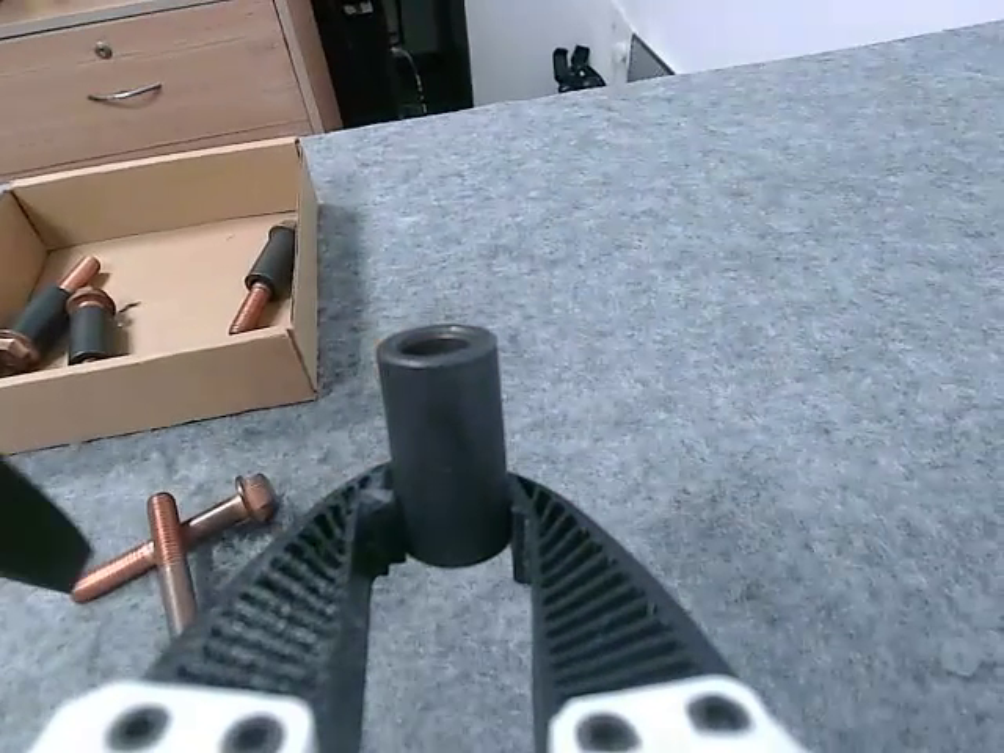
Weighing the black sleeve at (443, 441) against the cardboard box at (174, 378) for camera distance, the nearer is the black sleeve.
